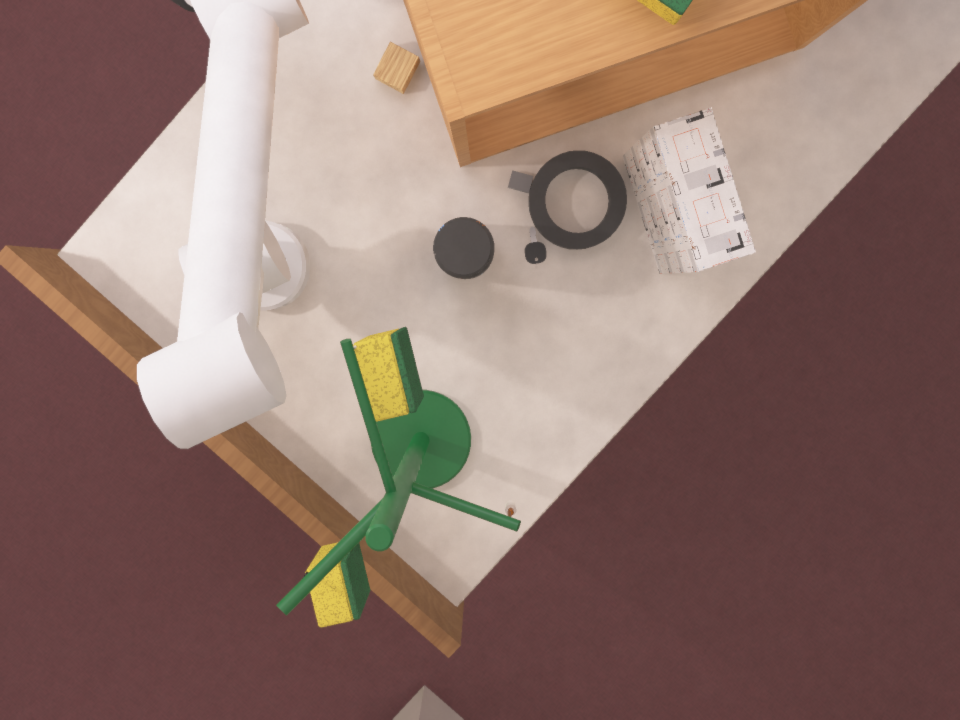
depth at the block at (396, 67) - 113.4 cm
sensor-to-sponge at (340, 588) distance - 93.8 cm
point (425, 473)-point (774, 532) closer to camera - point (425, 473)
distance camera to point (189, 432) - 75.8 cm
farther from viewpoint point (150, 132) vs point (147, 389) - point (150, 132)
viewer distance to point (791, 14) - 112.0 cm
